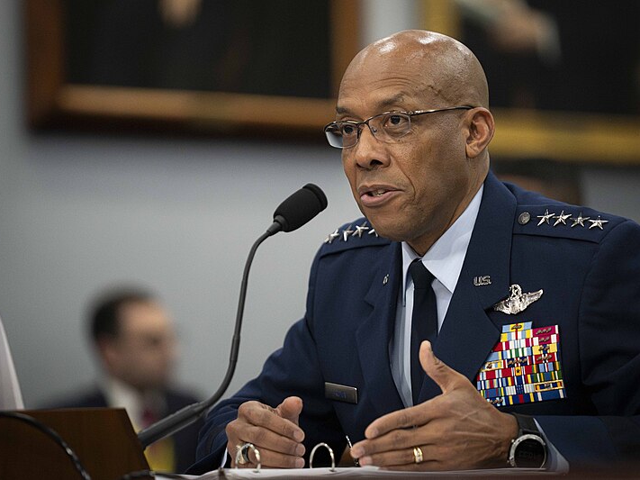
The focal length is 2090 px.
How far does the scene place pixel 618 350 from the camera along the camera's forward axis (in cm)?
431

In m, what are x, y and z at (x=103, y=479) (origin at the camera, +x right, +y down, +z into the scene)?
(-0.39, 0.43, 3.75)

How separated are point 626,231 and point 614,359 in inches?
14.0

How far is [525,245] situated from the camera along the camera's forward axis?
4866 millimetres

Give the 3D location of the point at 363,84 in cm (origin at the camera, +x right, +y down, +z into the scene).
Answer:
(10, -36, 486)

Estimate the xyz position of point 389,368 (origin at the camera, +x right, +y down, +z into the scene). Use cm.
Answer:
(16, 30, 484)

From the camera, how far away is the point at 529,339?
181 inches

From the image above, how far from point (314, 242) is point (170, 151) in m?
0.95

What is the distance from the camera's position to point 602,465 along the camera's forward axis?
3.18 m

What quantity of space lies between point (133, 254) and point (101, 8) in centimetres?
109

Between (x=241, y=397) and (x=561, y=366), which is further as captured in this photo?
(x=241, y=397)

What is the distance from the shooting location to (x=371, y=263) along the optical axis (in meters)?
5.41

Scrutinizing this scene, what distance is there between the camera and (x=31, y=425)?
11.9 feet

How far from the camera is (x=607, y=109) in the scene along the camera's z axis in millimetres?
11020

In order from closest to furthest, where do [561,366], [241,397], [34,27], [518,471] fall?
1. [518,471]
2. [561,366]
3. [241,397]
4. [34,27]

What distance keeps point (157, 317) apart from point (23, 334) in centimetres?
63

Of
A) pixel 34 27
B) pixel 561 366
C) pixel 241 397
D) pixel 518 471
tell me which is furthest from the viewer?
pixel 34 27

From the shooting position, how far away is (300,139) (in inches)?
385

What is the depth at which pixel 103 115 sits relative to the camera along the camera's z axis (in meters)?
8.98

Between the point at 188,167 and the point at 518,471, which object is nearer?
the point at 518,471

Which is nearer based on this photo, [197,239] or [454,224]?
[454,224]

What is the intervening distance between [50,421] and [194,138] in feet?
19.0

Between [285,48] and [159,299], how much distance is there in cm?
135
